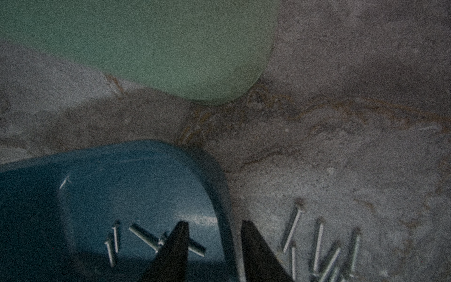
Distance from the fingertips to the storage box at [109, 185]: fifteen centimetres.
